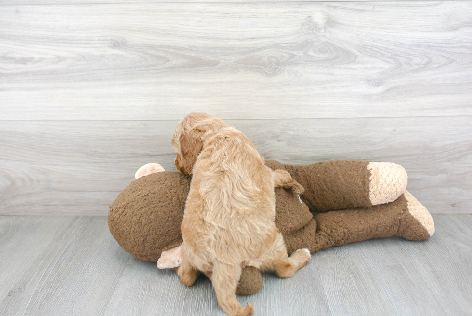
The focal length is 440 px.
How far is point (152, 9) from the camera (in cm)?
94.1
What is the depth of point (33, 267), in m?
0.89
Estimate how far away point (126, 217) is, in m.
0.85
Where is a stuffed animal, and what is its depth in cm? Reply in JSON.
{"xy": [296, 223], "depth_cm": 88.1}
